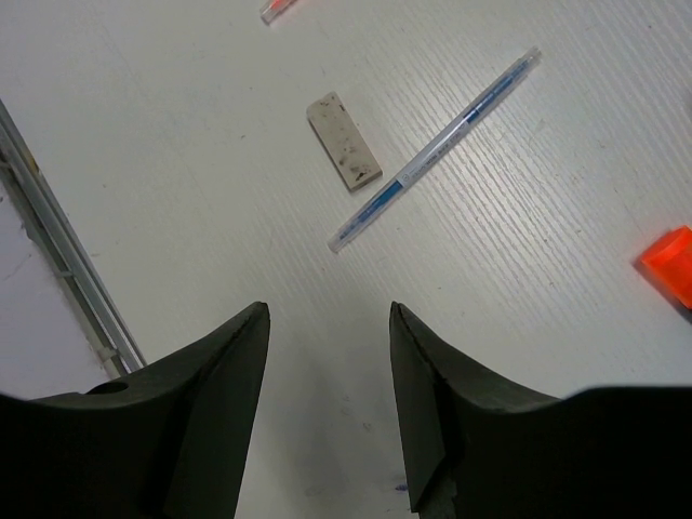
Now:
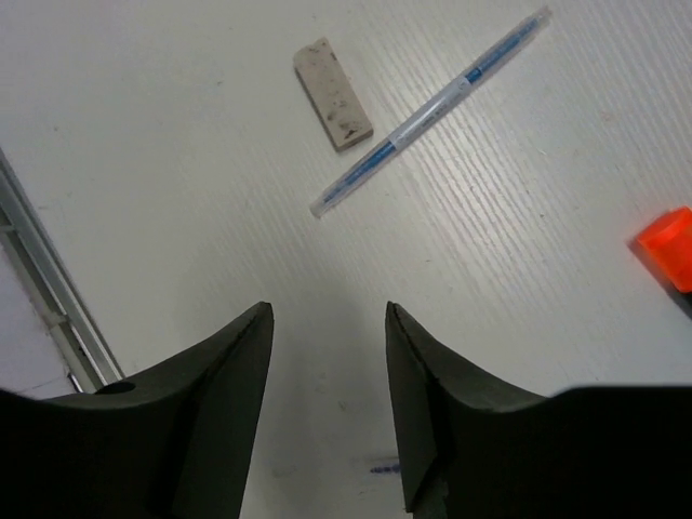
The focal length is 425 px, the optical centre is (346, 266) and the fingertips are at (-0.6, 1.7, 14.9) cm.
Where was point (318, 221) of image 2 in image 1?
[336, 255]
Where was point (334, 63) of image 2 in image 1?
[343, 113]
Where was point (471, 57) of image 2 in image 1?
[469, 98]
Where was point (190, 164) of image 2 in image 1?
[220, 210]
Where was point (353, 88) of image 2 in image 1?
[361, 135]
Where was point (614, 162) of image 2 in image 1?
[613, 186]
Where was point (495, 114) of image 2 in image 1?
[495, 148]
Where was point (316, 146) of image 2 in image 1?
[331, 188]
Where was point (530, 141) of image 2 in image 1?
[529, 171]
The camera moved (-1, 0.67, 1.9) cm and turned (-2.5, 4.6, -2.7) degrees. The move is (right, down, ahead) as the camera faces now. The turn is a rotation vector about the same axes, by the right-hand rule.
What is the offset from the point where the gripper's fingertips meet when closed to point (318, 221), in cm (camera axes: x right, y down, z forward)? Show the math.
Match in image 1: (336, 255)
Lens distortion: small
Corrected for the turn = (336, 255) rotated by (2.5, -4.6, 2.7) degrees = (303, 235)
Parallax in x = 303 − 318 = -15 px
Pixels from centre = 303 − 346 = -43 px
Depth = (focal length × move right − pixels from centre × move ahead) / parallax = (425 × (-1) − (-43) × 1.9) / (-15) = (-425 − (-81.7)) / (-15) = -343.3 / (-15) = 22.9 cm
Right of the camera = (x − centre x) × depth / focal length = (318 − 346) × 22.9 / 425 = -1.5 cm
Down from the camera = (y − centre y) × depth / focal length = (221 − 266) × 22.9 / 425 = -2.4 cm
From the fingertips = (right, down, depth) − fingertips = (-1.5, -2.4, 22.9) − (-0.6, 1.7, 14.9) = (-0.9, -4.1, 8.0) cm
Between the fingers? no
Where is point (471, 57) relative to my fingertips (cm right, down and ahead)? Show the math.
Match in image 1: (469, 98)
Lens distortion: small
Corrected for the turn = (469, 98) rotated by (2.5, -4.6, 2.7) degrees = (443, 85)
Parallax in x = 443 − 471 = -28 px
Pixels from centre = 443 − 346 = 97 px
Depth = (focal length × move right − pixels from centre × move ahead) / parallax = (425 × (-1) − 97 × 1.9) / (-28) = (-425 − 184.3) / (-28) = -609.3 / (-28) = 21.8 cm
Right of the camera = (x − centre x) × depth / focal length = (471 − 346) × 21.8 / 425 = 6.4 cm
Down from the camera = (y − centre y) × depth / focal length = (57 − 266) × 21.8 / 425 = -10.7 cm
From the fingertips = (right, down, depth) − fingertips = (6.4, -10.7, 21.8) − (-0.6, 1.7, 14.9) = (7.0, -12.4, 6.9) cm
Between the fingers? no
